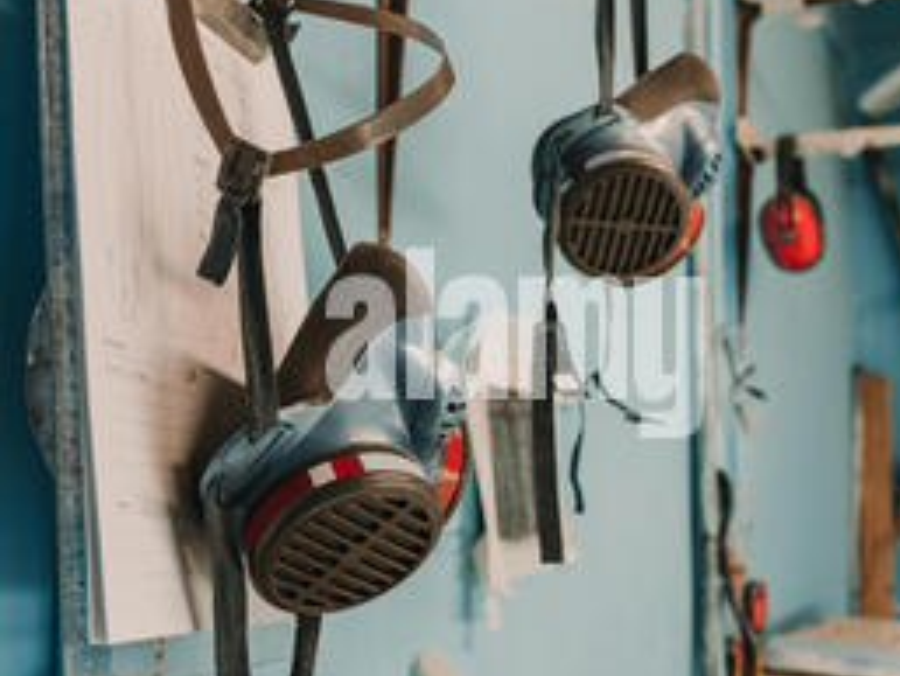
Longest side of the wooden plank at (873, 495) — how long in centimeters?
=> around 39 cm
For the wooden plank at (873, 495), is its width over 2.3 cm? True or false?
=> true
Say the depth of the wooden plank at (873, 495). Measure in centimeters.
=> around 262 cm
